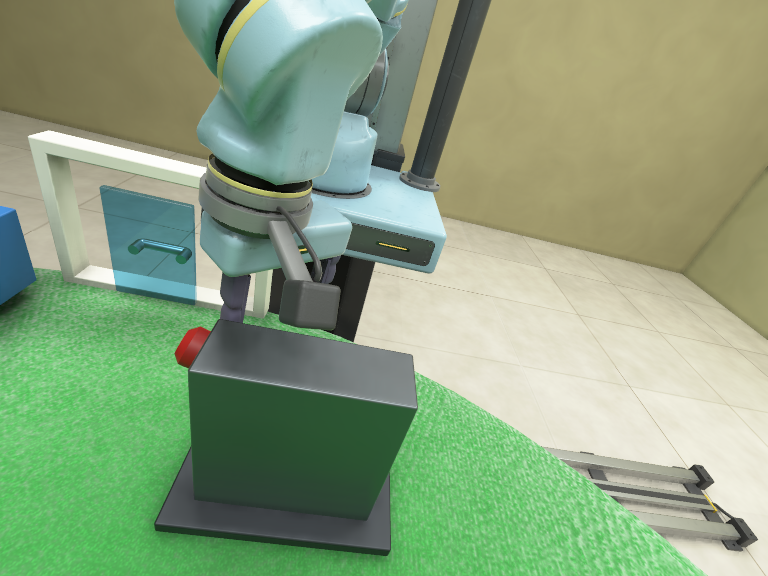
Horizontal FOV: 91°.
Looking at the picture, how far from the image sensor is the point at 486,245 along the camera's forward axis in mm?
3019

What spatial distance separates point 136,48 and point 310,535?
3.437 m

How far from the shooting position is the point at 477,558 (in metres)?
0.319

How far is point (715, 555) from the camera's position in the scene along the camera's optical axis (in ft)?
4.117

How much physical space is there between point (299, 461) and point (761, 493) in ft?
7.112

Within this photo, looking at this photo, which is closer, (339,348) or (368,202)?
(339,348)

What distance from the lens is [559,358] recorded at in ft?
6.471

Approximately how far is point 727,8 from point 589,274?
1951 millimetres

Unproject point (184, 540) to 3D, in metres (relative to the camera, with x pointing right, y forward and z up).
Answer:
(-0.148, 0.279, -0.187)

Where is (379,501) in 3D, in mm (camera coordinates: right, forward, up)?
(-4, 328, -186)

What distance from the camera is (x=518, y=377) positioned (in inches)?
69.40

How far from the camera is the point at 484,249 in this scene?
2.940 meters

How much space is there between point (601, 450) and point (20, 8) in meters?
4.274

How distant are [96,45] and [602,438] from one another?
3.878 m

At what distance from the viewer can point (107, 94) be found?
2.793 m

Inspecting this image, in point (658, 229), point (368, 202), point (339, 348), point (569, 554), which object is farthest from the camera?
point (658, 229)

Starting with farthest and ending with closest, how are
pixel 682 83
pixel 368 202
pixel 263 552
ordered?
pixel 682 83 > pixel 368 202 > pixel 263 552

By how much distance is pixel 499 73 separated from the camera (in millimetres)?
2726

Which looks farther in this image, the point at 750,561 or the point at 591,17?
the point at 591,17

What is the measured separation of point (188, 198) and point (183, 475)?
8.182ft

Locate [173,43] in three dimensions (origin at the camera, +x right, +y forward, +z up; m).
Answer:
(-1.467, 2.621, 1.704)

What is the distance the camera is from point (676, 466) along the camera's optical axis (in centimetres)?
152.9
